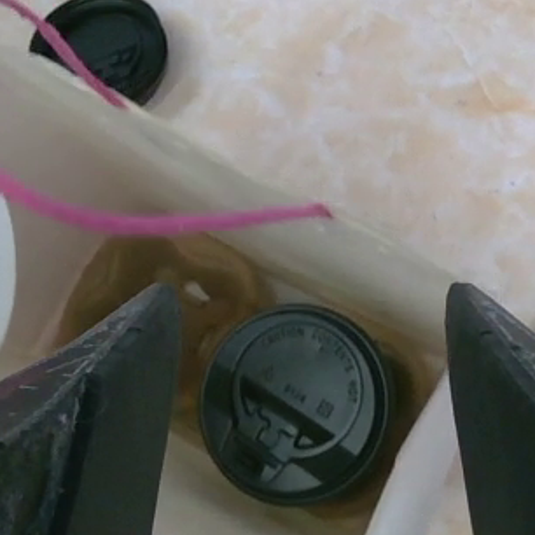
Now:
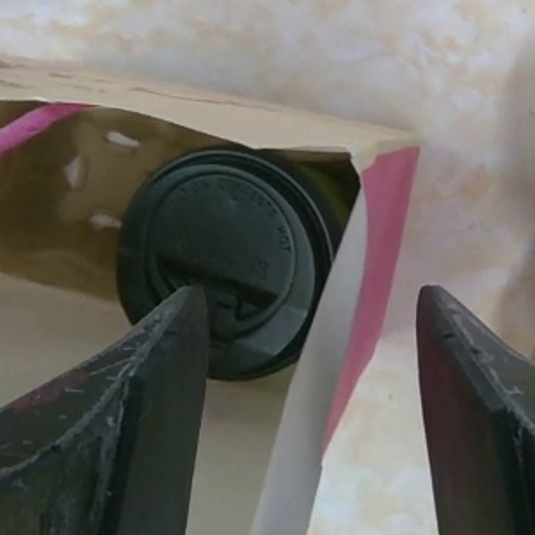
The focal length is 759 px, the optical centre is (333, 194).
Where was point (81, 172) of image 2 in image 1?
hidden
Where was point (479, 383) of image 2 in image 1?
on the gripper
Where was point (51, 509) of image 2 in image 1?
on the gripper
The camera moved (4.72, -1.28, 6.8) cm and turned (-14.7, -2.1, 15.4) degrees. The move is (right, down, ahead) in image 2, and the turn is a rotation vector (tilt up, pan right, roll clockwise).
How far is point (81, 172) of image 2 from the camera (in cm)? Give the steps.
In image 1: hidden, so can't triangulate
Depth ~ 42.0 cm
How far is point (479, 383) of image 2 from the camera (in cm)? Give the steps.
In image 1: it moves with the camera, so can't triangulate
Depth ~ 9.5 cm
